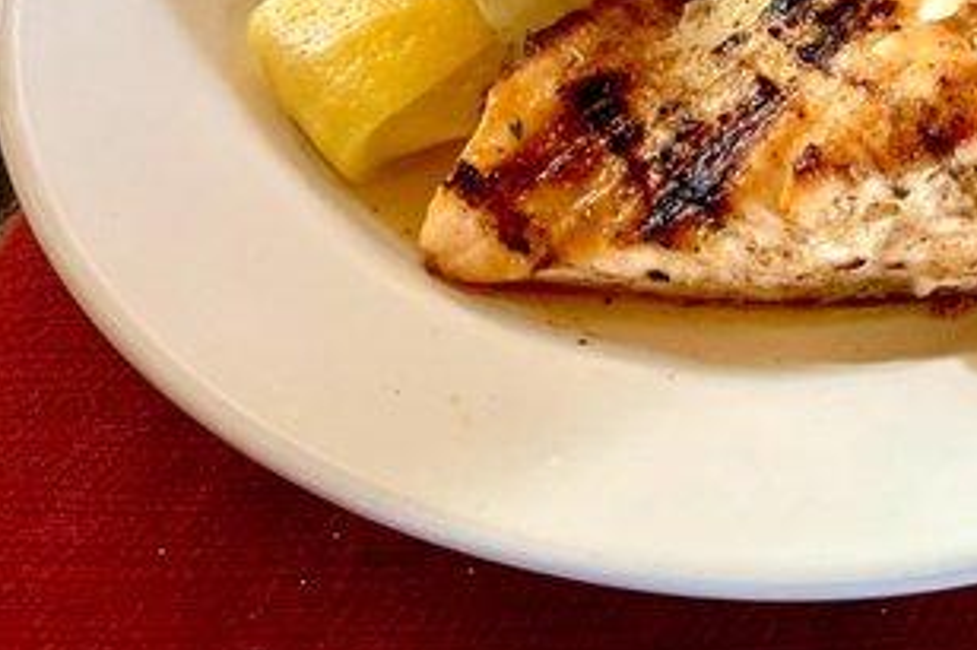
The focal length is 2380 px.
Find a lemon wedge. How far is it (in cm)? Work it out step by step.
Location: (375, 58)
Edges: (255, 52), (499, 65)
Size in the image = √((499 − 255)² + (65 − 52)²) = 244 px
Real size ≈ 4.7 cm
Depth = focal length × real size / size in the image = 2380 × 4.7 / 244 = 45.8 cm
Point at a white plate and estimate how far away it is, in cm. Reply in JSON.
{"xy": [667, 378], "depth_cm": 40.8}
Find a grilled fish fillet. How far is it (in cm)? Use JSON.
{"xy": [873, 122], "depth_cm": 42.3}
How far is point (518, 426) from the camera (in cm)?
39.2
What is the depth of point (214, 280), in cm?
40.6
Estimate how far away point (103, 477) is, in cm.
39.7
